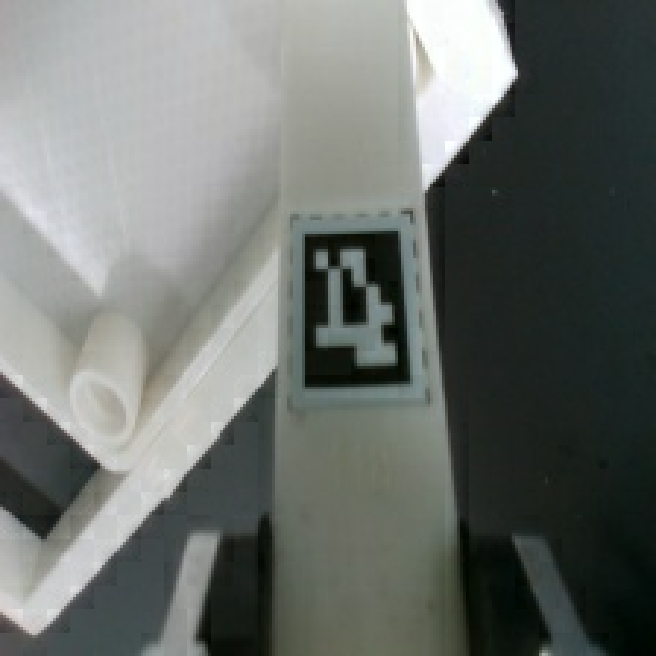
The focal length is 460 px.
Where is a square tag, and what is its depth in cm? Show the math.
Location: (355, 329)
Endpoints: (292, 312), (418, 307)
Apparent size = sqrt((418 - 292)^2 + (312 - 307)^2) = 126 px
True size: about 2.4 cm
Depth = focal length * true size / apparent size = 460 * 2.4 / 126 = 8.8 cm
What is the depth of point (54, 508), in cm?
34.4
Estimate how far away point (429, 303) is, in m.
0.087
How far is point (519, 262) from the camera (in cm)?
23.1
